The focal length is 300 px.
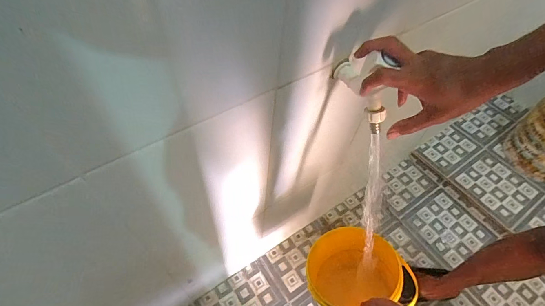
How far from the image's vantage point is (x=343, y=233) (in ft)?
2.280

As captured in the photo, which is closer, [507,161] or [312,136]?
[312,136]

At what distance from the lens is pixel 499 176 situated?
1145mm

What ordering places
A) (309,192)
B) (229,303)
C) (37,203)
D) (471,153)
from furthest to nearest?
(471,153) > (229,303) > (309,192) > (37,203)

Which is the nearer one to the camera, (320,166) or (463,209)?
(320,166)

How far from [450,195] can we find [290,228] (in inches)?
24.55

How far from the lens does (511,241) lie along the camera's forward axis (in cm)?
69.9

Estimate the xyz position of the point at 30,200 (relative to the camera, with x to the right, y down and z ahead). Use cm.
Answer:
(-24.0, 4.7, 29.0)

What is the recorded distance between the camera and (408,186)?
1.174 metres

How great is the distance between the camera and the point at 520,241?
2.294 ft

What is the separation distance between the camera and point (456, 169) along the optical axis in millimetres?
1173

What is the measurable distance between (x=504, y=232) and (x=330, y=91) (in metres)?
0.962

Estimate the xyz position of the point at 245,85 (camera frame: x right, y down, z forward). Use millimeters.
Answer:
(-33, -83, 358)

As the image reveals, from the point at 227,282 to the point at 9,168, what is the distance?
803 millimetres

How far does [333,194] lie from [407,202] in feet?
0.964

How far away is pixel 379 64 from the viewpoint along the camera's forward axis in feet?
1.180

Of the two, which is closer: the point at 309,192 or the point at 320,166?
the point at 320,166

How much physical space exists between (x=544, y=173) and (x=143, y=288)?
1334 mm

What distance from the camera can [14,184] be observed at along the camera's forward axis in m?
0.271

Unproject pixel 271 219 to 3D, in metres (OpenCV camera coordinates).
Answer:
(-0.003, 0.175, 0.796)

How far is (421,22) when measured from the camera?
1.646ft

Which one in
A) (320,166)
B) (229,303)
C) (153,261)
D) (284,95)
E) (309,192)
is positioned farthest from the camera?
(229,303)

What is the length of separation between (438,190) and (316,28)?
3.405ft
